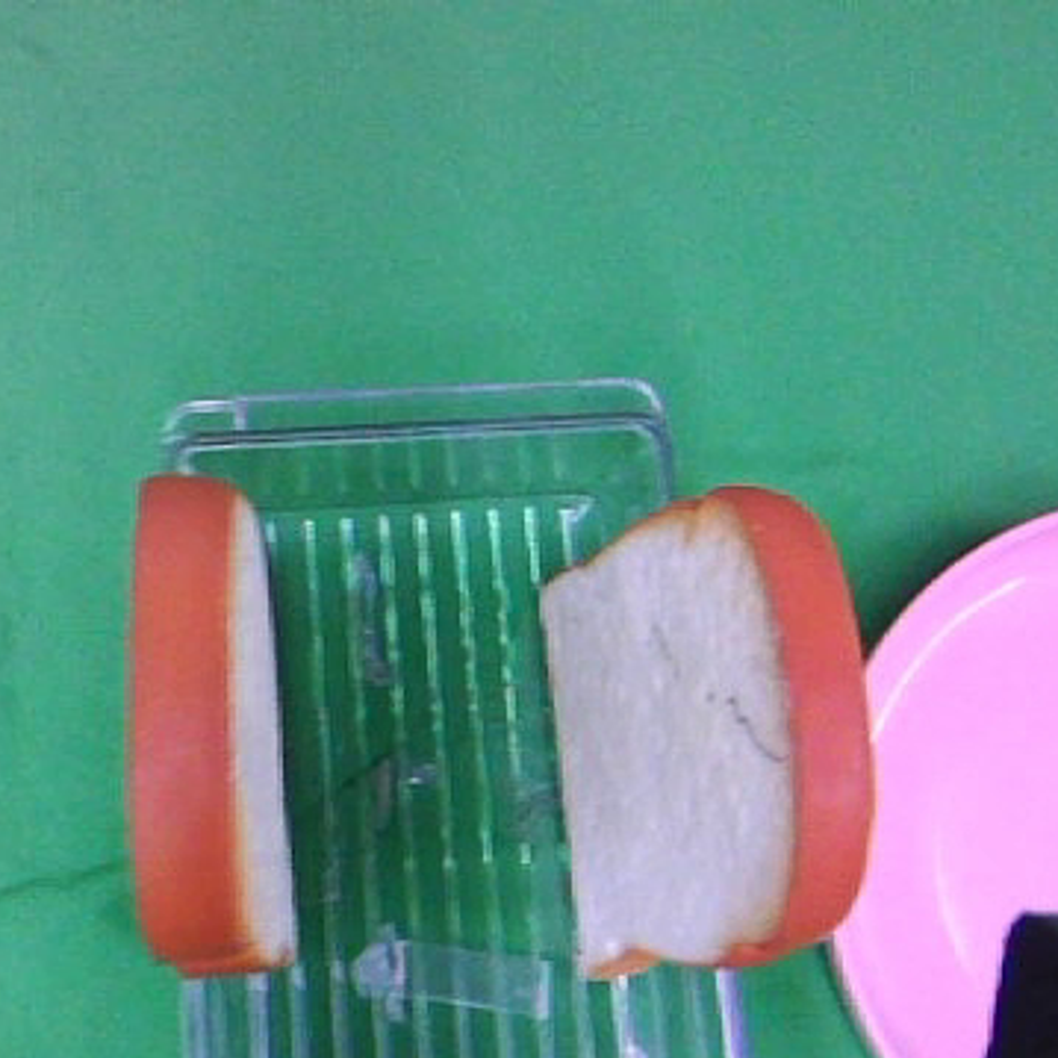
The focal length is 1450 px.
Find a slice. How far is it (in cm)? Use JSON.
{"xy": [207, 708], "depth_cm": 27.2}
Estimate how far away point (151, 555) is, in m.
0.28
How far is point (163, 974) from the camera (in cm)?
38.9
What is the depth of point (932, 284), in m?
0.46
